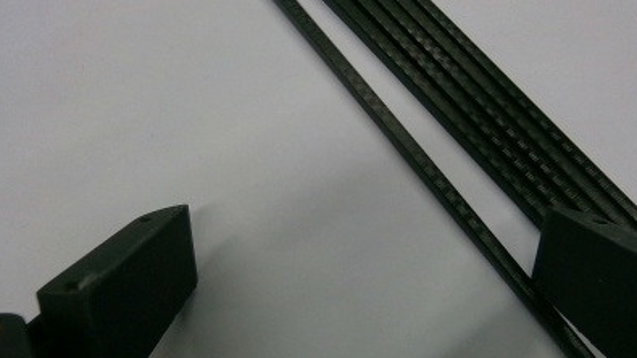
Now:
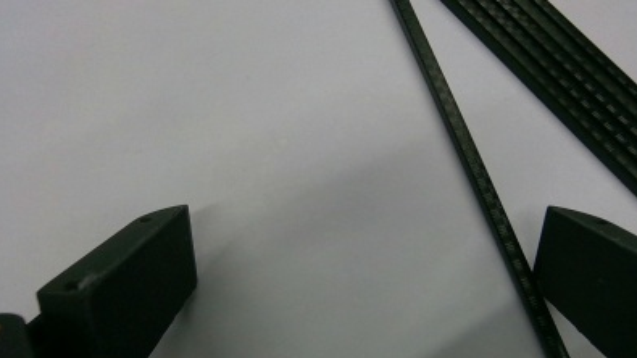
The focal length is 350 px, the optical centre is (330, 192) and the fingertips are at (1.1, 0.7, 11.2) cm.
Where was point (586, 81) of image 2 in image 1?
[498, 117]
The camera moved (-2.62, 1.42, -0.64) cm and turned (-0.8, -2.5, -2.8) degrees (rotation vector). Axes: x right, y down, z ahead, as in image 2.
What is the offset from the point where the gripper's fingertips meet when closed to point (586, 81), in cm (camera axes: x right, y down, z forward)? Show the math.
Match in image 1: (498, 117)
Lens distortion: small
Without the rotation = (498, 117) rotated by (0.8, 2.5, 2.8) degrees = (521, 119)
Shift in x = 521 − 586 = -65 px
Pixels from centre = 521 − 330 = 191 px
Depth = (focal length × move right − pixels from centre × move ahead) / shift = (350 × (-2.62) − 191 × (-0.64)) / (-65) = (-917 − (-122.24)) / (-65) = -794.76 / (-65) = 12.2 cm
Right of the camera = (x − centre x) × depth / focal length = (586 − 330) × 12.2 / 350 = 8.9 cm
Down from the camera = (y − centre y) × depth / focal length = (81 − 192) × 12.2 / 350 = -3.9 cm
Offset = (right, down, depth) − fingertips = (8.9, -3.9, 12.2) − (1.1, 0.7, 11.2) = (7.8, -4.6, 1.0) cm
Between the fingers? no
